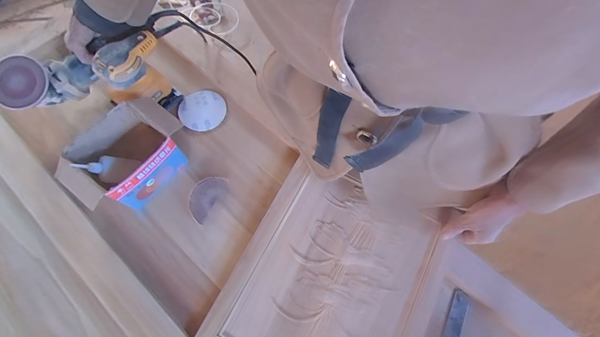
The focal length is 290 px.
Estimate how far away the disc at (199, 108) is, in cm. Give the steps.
Edges: (177, 111), (227, 111)
Real span ~ 10.3 cm
Span in the image = 227 - 177 = 50 px
Depth = focal length * real span / span in the image = 290 * 10.3 / 50 = 59.7 cm
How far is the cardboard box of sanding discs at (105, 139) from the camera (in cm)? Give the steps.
Edges: (67, 188), (158, 104)
Real span ~ 21.9 cm
Span in the image = sqrt((158 - 67)**2 + (188 - 104)**2) = 124 px
Depth = focal length * real span / span in the image = 290 * 21.9 / 124 = 51.2 cm
